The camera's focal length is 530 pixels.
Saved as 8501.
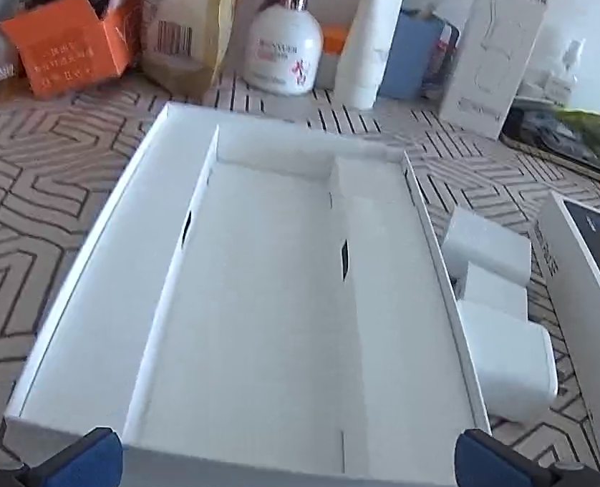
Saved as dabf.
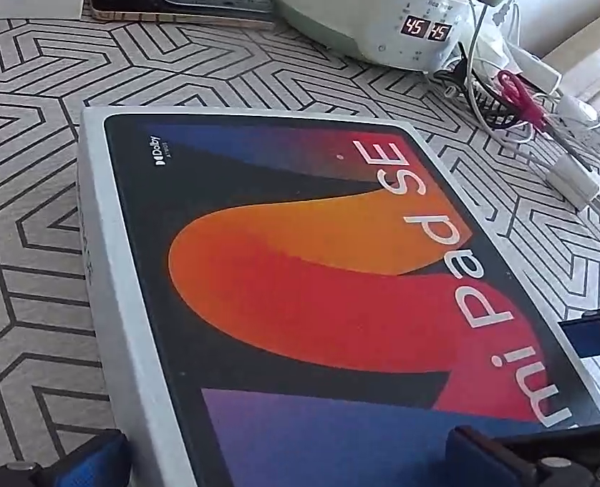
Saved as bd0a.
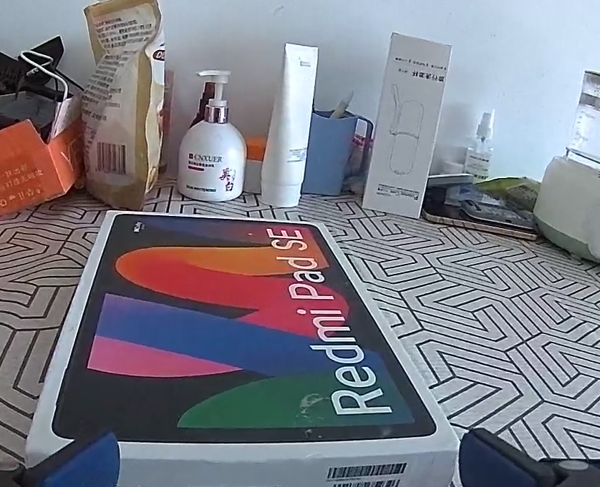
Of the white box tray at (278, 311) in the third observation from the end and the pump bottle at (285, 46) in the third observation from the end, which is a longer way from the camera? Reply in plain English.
In terms of distance to the camera, between the white box tray at (278, 311) in the third observation from the end and the pump bottle at (285, 46) in the third observation from the end the larger belongs to the pump bottle.
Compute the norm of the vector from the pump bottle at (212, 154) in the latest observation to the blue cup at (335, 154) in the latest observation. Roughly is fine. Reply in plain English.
Measured in 3D, the distance from the pump bottle at (212, 154) in the latest observation to the blue cup at (335, 154) in the latest observation is 16 centimeters.
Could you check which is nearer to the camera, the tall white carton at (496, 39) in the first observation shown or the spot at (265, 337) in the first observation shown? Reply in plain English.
Looking at the tall white carton at (496, 39) in the first observation shown and the spot at (265, 337) in the first observation shown, the camera sits closer to the spot at (265, 337) in the first observation shown.
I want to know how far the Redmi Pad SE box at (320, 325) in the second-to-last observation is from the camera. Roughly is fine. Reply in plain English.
The depth at the Redmi Pad SE box at (320, 325) in the second-to-last observation is 17 centimeters.
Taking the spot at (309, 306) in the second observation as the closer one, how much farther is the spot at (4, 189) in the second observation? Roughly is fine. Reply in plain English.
Subtracting the depth of the spot at (309, 306) in the second observation from that of the spot at (4, 189) in the second observation gives 5 centimeters.
